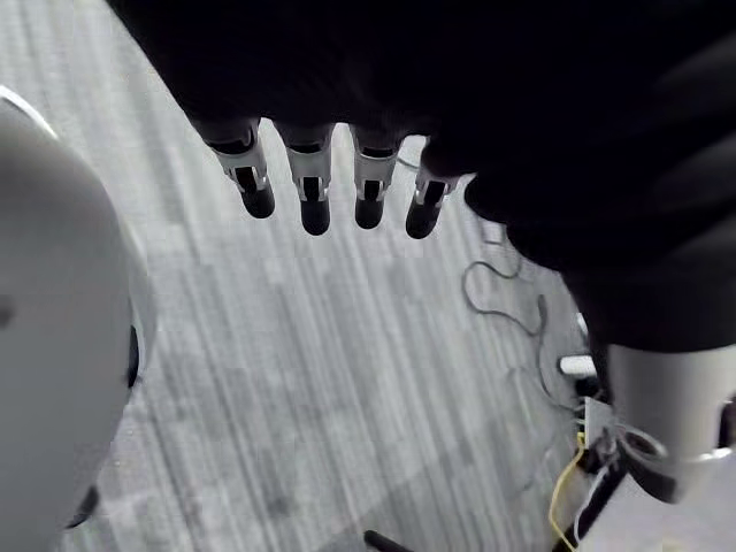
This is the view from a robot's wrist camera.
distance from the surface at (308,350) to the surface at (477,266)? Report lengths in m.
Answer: The distance is about 0.563 meters.
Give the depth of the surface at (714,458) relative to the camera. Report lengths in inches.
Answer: Its depth is about 4.2 inches.
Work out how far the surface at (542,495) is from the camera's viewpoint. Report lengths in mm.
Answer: Its depth is about 1032 millimeters.
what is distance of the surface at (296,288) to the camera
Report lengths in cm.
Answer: I'd say 69.3 centimeters.
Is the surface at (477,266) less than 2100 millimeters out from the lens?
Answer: Yep.
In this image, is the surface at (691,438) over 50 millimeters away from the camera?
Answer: Yep.
